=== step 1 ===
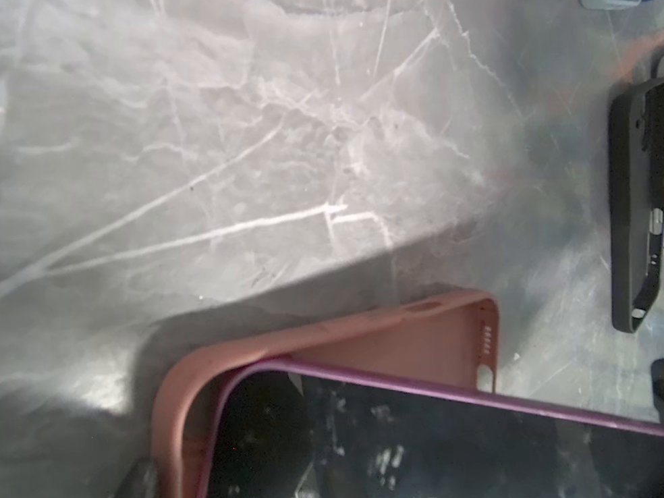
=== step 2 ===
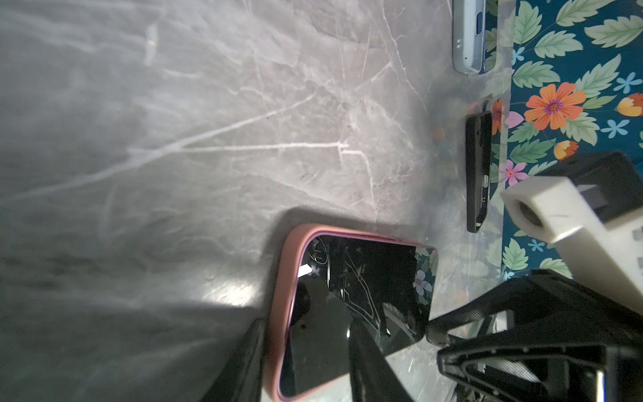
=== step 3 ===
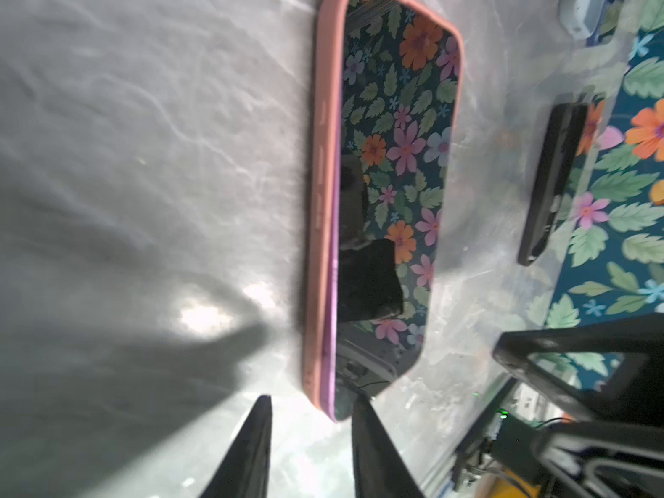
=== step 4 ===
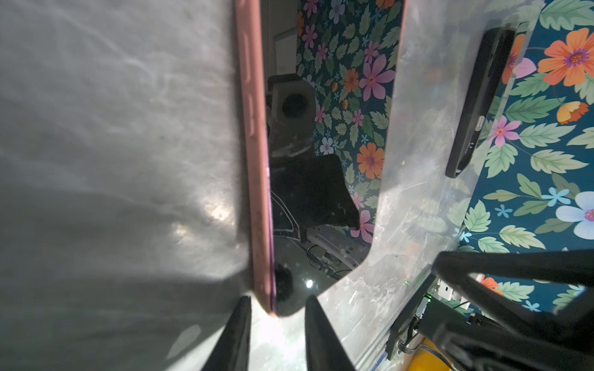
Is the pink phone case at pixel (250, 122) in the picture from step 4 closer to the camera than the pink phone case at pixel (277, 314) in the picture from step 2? Yes.
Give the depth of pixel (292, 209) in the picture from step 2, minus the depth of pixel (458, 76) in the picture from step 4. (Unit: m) -0.107 m.
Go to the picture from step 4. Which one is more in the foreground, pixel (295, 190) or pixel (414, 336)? Pixel (295, 190).
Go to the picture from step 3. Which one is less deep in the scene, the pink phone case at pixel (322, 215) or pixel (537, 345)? The pink phone case at pixel (322, 215).
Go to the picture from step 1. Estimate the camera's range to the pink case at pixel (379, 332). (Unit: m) Approx. 0.156 m.
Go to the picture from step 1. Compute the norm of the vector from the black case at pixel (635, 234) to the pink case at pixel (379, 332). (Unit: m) Approx. 0.269 m.
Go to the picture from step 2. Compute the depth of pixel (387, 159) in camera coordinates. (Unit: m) Approx. 0.159 m.
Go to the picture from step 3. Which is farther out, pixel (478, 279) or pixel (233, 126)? Pixel (478, 279).
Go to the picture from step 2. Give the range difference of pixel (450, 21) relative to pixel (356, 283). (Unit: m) Approx. 0.102 m.
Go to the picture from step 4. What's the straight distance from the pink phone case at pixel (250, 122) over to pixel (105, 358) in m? Approx. 0.080 m.
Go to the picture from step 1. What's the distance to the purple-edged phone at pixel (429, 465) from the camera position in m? Approx. 0.128 m.
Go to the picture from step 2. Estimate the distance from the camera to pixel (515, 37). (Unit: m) Approx. 0.496 m.
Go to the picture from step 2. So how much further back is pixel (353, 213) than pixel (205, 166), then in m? Approx. 0.059 m.
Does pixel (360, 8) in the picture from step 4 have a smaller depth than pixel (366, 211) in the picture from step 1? Yes.
